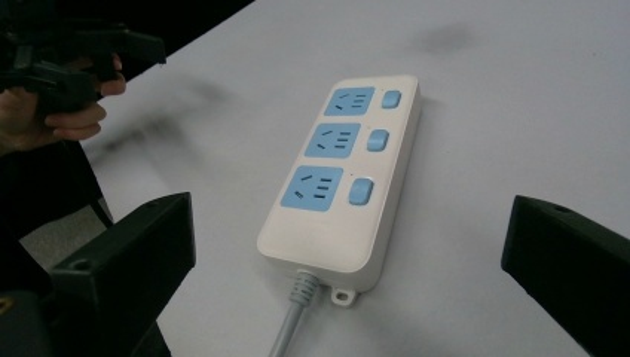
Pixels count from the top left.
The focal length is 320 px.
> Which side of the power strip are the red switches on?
The switches are blue, not red.
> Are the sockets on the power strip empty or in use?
The sockets are all empty.
> So how far away from us is the surface at (488, 268) in this picture? In centimetres, please.
The photo places the surface at (488, 268) at a depth of 16.8 cm.
> The surface at (330, 189) and the surface at (447, 280): which one is nearer to the camera?
Out of the surface at (330, 189) and the surface at (447, 280), closest to the camera is the surface at (447, 280).
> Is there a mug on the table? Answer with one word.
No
> how far away is the rounded blue switch @ (378, 139) from the camera in this shot
In centimetres, please.
The distance from the camera to the rounded blue switch @ (378, 139) comes out to 21.1 cm.
